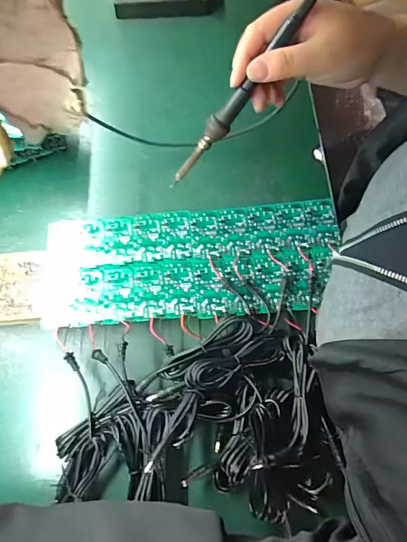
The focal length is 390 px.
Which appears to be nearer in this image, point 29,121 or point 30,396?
point 29,121

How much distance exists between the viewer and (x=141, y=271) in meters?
0.428

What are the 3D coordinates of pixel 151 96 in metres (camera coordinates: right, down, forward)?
(-0.081, -0.274, 0.597)

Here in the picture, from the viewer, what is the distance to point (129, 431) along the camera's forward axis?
36.6cm

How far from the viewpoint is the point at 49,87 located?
119mm

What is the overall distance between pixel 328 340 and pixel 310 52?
0.774 feet

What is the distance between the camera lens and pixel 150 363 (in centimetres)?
42.3

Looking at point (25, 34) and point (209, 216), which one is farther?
point (209, 216)

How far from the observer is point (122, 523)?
22.0cm

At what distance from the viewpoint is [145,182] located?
498 millimetres

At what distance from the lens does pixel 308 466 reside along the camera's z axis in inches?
14.08

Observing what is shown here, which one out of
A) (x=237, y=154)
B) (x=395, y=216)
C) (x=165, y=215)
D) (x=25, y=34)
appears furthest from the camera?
(x=237, y=154)

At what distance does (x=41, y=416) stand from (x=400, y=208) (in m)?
0.378

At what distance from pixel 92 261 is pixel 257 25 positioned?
283 millimetres

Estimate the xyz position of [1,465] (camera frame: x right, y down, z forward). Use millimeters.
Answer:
(-195, 186, 373)

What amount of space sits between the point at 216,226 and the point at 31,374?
0.257 metres

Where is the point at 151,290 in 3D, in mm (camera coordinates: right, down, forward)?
(-56, 20, 419)

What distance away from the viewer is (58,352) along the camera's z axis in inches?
16.22

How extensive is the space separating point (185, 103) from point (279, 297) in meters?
0.378

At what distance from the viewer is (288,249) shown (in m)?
0.434

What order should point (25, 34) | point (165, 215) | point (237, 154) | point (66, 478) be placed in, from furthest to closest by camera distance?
point (237, 154) > point (165, 215) > point (66, 478) > point (25, 34)

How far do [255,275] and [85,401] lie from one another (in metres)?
0.216

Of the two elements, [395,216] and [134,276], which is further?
[134,276]
